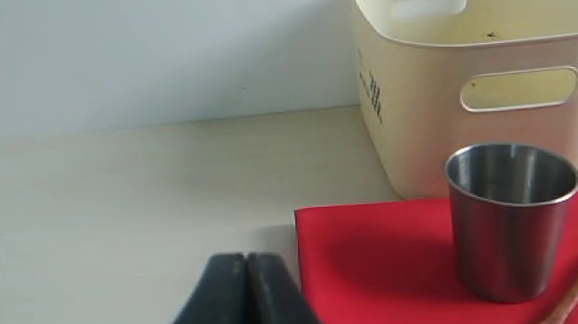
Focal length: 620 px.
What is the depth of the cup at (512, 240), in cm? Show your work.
Physical span ≈ 9.7 cm
Edge pixels: (512, 143), (512, 301)
Span in pixels = 301 − 143 = 158 px
Depth = focal length × physical span ÷ span in pixels = 620 × 9.7 ÷ 158 = 38.1 cm
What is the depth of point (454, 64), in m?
0.418
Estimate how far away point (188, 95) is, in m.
0.677
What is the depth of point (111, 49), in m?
0.650
